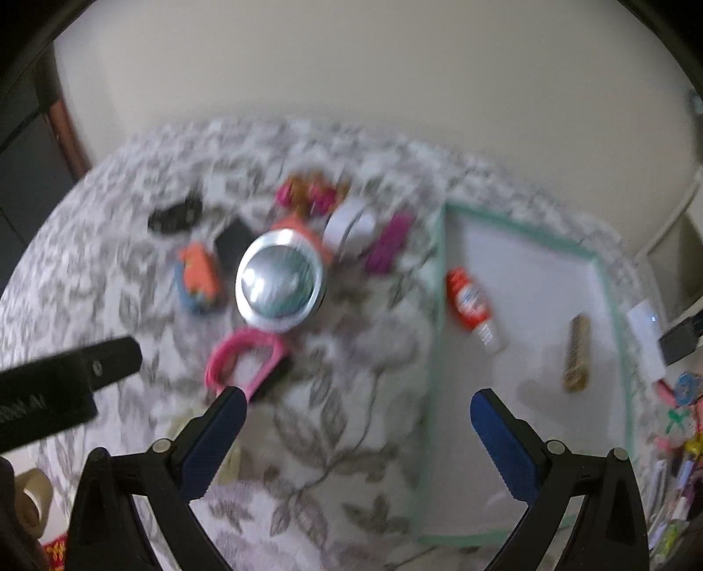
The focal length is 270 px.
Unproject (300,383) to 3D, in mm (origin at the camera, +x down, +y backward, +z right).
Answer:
(54, -189, -40)

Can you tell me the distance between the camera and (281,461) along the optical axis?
0.525 feet

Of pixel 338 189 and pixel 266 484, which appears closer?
pixel 266 484

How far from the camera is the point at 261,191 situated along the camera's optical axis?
0.29 metres

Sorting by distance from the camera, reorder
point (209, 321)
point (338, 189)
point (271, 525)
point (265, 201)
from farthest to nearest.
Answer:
point (265, 201), point (338, 189), point (209, 321), point (271, 525)

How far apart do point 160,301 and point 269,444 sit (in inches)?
6.77

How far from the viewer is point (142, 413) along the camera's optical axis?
0.533ft

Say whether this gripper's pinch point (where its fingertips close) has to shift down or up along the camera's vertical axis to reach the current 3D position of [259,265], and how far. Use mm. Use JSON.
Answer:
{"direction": "up", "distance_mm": 69}

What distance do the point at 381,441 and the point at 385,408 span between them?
2.4 centimetres

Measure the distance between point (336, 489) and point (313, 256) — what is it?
0.524 feet

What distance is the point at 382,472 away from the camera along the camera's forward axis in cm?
16.0

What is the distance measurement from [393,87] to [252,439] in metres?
0.50

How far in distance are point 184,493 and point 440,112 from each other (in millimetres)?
501

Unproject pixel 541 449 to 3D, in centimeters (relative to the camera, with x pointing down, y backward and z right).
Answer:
(4.3, -6.1, 5.7)

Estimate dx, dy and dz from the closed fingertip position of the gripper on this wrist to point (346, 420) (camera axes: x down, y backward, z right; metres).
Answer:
(0.041, -0.048, -0.008)

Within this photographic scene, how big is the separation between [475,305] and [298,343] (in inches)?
5.59

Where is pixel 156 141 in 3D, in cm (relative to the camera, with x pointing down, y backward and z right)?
(-39.2, -40.6, -46.5)

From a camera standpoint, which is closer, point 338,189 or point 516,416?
point 516,416

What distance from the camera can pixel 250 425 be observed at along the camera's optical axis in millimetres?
171

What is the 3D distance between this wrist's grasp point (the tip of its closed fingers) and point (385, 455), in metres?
0.08

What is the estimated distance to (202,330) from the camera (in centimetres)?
20.3

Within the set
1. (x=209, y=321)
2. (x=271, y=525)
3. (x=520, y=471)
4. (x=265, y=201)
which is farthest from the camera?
(x=265, y=201)

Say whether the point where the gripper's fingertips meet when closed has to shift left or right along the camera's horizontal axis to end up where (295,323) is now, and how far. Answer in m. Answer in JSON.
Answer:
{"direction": "left", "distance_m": 0.042}

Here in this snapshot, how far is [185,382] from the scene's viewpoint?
18.1 centimetres

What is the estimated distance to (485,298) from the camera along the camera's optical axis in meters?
0.23

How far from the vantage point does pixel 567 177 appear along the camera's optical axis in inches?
12.62

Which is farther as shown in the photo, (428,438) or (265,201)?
(265,201)
